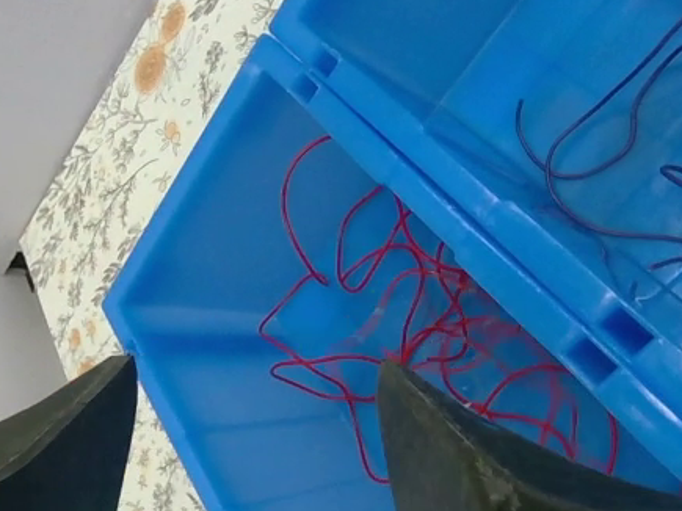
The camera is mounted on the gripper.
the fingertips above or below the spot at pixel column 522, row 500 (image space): above
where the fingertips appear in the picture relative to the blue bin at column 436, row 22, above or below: below
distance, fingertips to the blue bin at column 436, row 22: 0.196 m
